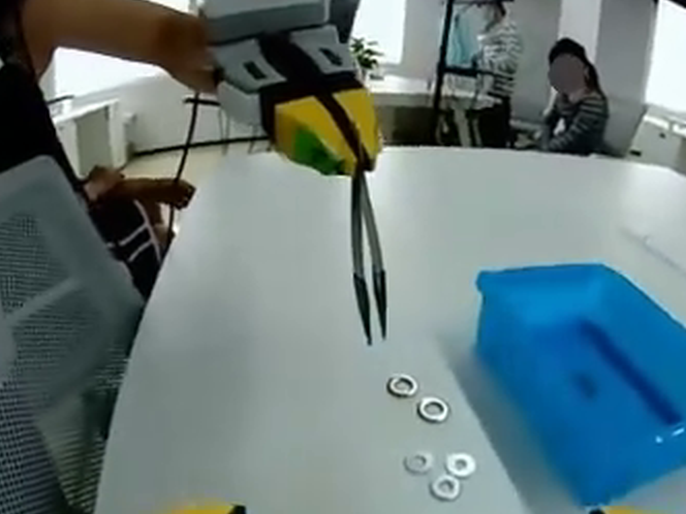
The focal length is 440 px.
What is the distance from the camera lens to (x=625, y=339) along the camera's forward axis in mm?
270

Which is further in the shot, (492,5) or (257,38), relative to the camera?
(492,5)

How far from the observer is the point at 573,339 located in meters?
0.293

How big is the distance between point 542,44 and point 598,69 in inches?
33.24

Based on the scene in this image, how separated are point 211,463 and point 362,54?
11.124ft

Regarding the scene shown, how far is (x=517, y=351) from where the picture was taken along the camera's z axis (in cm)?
23.6

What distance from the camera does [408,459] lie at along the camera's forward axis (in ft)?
0.685

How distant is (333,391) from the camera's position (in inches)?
10.21

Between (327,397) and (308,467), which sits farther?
(327,397)

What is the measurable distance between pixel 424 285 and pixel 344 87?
0.682 feet

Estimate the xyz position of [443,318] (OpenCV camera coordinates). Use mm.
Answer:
(76, 47, 326)

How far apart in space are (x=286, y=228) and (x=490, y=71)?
1.948 m

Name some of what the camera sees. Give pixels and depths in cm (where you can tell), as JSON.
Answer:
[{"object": "tweezers", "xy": [368, 257]}, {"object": "washers", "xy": [432, 409], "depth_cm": 24.2}, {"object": "container", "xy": [587, 432], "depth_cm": 16.9}]

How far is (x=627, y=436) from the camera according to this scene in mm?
203

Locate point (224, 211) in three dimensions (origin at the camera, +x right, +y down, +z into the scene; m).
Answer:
(-0.155, -0.061, 0.553)

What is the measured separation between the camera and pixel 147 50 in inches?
11.01

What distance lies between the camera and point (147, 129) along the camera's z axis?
13.945ft

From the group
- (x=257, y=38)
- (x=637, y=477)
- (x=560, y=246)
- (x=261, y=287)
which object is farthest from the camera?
(x=560, y=246)
